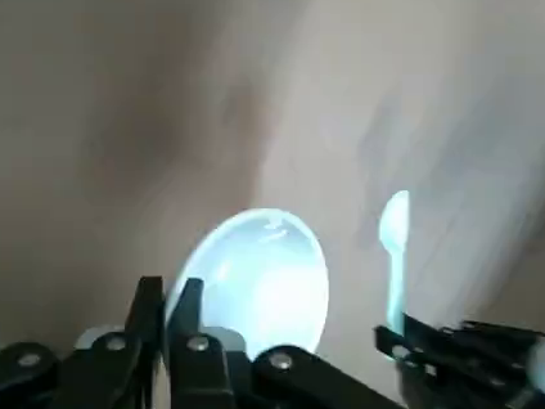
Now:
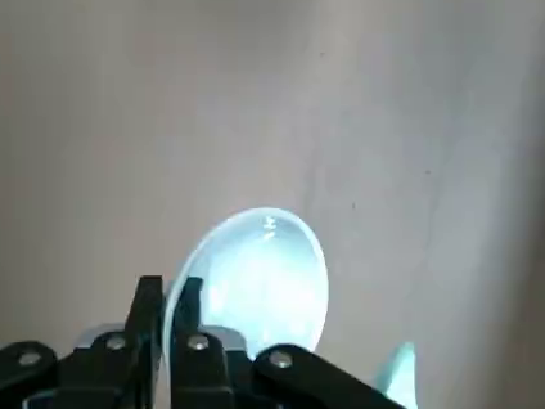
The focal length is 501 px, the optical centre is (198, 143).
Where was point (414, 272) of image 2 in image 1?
[410, 285]
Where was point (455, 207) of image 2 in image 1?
[455, 245]
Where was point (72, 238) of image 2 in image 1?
[196, 207]
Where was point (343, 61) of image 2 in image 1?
[415, 121]
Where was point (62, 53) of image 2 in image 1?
[234, 77]
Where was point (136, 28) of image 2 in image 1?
[287, 70]
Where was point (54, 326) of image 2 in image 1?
[163, 264]
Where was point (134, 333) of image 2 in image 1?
on the gripper
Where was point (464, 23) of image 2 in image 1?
[508, 111]
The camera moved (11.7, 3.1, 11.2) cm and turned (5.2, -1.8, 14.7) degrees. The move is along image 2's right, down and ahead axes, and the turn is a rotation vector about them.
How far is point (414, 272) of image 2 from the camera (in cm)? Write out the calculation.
Same point in image 1: (410, 285)
Lens distortion: small
Without the rotation = (410, 285) rotated by (-5.2, 1.8, -14.7) degrees = (471, 274)
Parallax in x = 471 - 414 = 57 px
Pixels from centre = 471 - 198 = 273 px
Depth = (focal length * move right - pixels from centre * move ahead) / parallax = (501 * 11.7 - 273 * 11.2) / 57 = (5861.7 - 3057.6) / 57 = 2804.1 / 57 = 49.2 cm
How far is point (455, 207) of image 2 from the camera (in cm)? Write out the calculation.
Same point in image 1: (455, 245)
Lens distortion: small
Without the rotation = (455, 245) rotated by (-5.2, 1.8, -14.7) degrees = (504, 221)
Parallax in x = 504 - 455 = 49 px
Pixels from centre = 504 - 198 = 306 px
Depth = (focal length * move right - pixels from centre * move ahead) / parallax = (501 * 11.7 - 306 * 11.2) / 49 = (5861.7 - 3427.2) / 49 = 2434.5 / 49 = 49.7 cm
